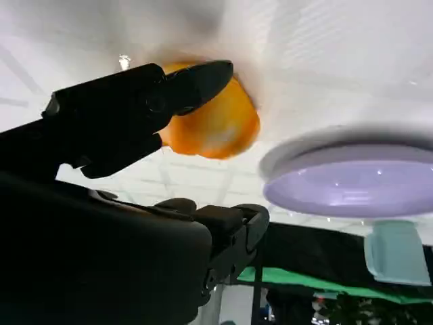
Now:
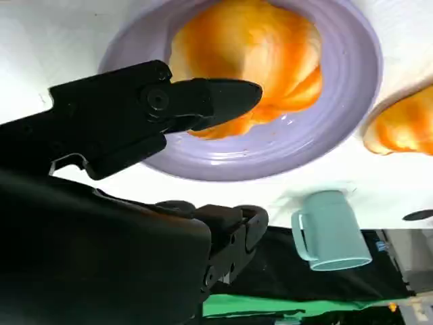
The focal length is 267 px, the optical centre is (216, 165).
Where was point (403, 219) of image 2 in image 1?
out of view
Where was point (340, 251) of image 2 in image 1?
[403, 273]
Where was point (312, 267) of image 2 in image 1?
[375, 278]
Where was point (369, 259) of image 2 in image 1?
[428, 283]
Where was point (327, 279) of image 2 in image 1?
hidden
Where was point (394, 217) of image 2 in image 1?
out of view
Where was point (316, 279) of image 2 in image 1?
[364, 270]
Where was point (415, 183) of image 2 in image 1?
out of view
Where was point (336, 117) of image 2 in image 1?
[429, 194]
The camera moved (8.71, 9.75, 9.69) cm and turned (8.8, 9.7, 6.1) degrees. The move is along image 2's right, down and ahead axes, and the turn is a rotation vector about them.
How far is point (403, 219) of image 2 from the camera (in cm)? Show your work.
Match in image 1: out of view, so can't triangulate
Estimated depth ≈ 50.5 cm
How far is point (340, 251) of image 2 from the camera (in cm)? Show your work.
Match in image 1: (403, 273)
Lens distortion: small
With the camera's turn undone = (403, 273) rotated by (-8.8, -9.7, -6.1) degrees = (364, 292)
Shift in y = 292 - 251 = 41 px
Pixels from centre = 292 - 165 = 127 px
Depth = (focal length × move down - pixels from centre × move ahead) / shift = (267 × 9.75 - 127 × 9.69) / 41 = (2603.25 - 1230.63) / 41 = 1372.62 / 41 = 33.5 cm
